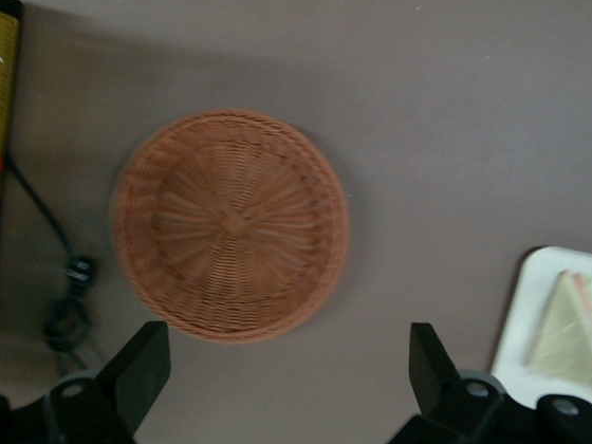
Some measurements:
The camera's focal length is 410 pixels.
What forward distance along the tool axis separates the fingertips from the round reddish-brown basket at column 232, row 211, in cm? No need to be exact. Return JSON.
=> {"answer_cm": 38}
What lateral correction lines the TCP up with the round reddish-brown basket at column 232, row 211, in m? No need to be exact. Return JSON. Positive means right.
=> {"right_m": -0.11}
